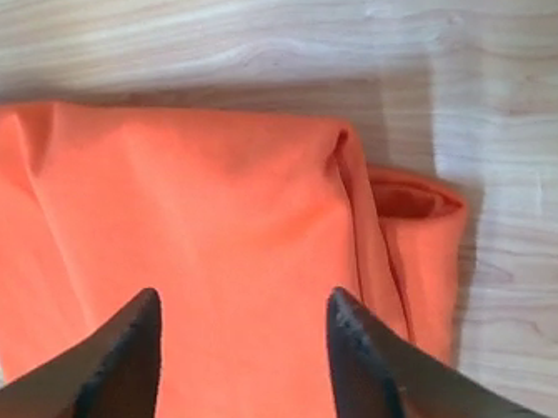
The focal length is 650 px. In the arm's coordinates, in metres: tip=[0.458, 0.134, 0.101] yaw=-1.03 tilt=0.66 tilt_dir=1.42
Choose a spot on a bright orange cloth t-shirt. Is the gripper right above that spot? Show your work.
Bright orange cloth t-shirt: pixel (244, 213)
Spot straight below the gripper: (332, 225)
Gap right in the image ≈ -0.029 m
Gap up in the image ≈ -0.004 m
Image right, in the arm's axes = (cos(yaw), sin(yaw)) = (cos(-1.03), sin(-1.03)) = (0.515, -0.857)
Image up, in the arm's axes = (-sin(yaw), cos(yaw)) = (0.857, 0.515)
Move = gap right × image right + gap up × image up = -0.029 × (0.515, -0.857) + (-0.004) × (0.857, 0.515) = (-0.018, 0.023) m
Goal = tip + move = (0.458, 0.134) + (-0.018, 0.023) = (0.440, 0.157) m
Length of the move = √((-0.018)² + 0.023²) = 0.029 m
Lined up (within 0.02 m)? 0.029 ≥ 0.02, so no
